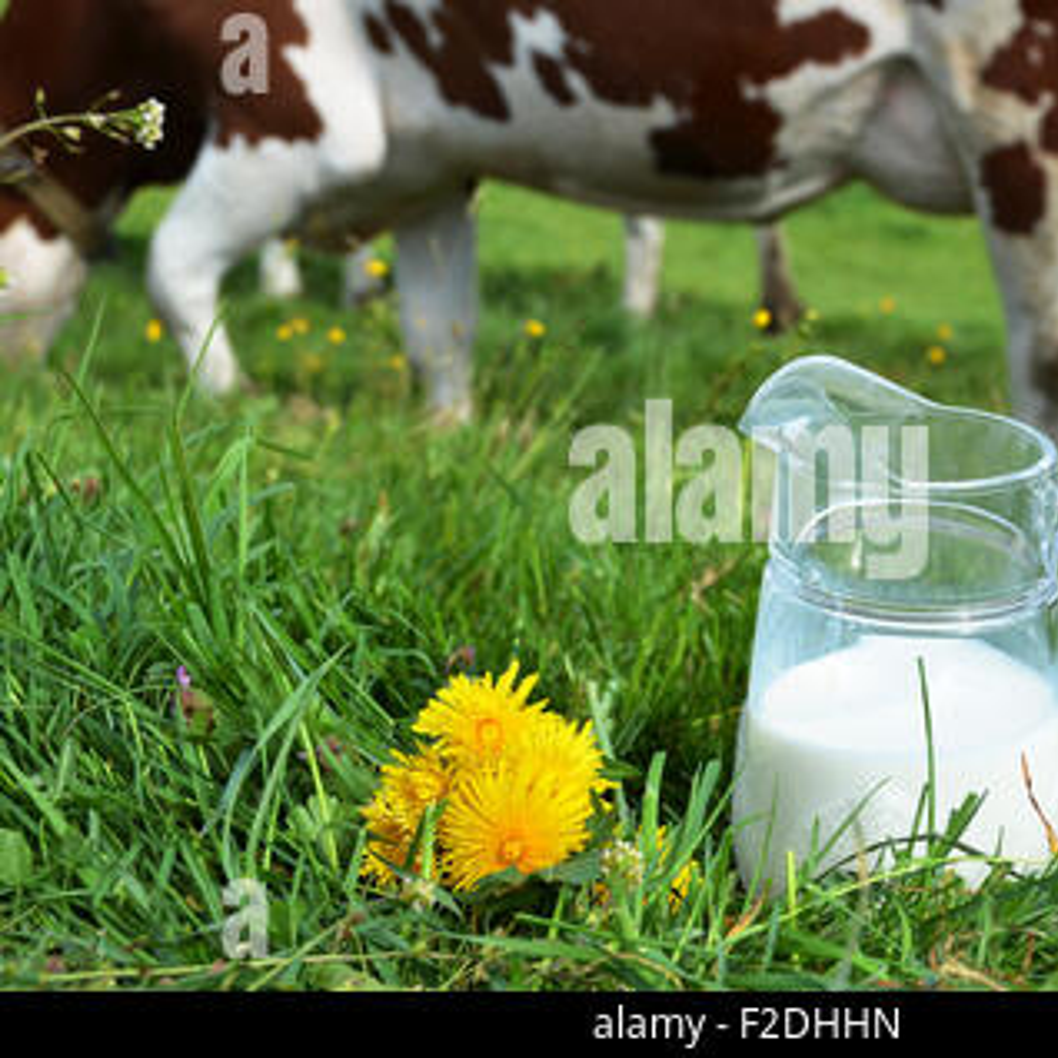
[request] Less than 210 cm between the lens and the jug spout @ (823,404)?
[reply] Yes
[request] Taking 180 cm as the threshold, is pixel (886,677) beyond it from the camera?
[reply] No
[request] Camera distance of the white milk @ (886,760) (centimetres)?
[reply] 78.6
[request] How far is pixel (224,706) away from the glass jug @ (926,630) (centimetres)?
[reply] 23.2
[request] Camera distance of pixel (360,836) (centimetres)?
[reply] 78.8
